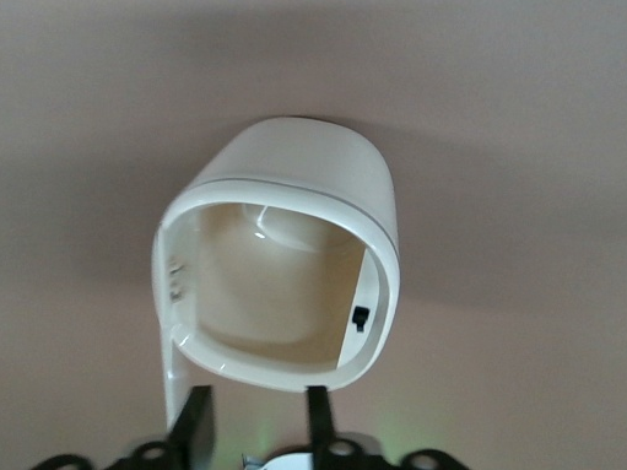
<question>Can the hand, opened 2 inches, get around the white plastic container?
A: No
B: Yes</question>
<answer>A</answer>
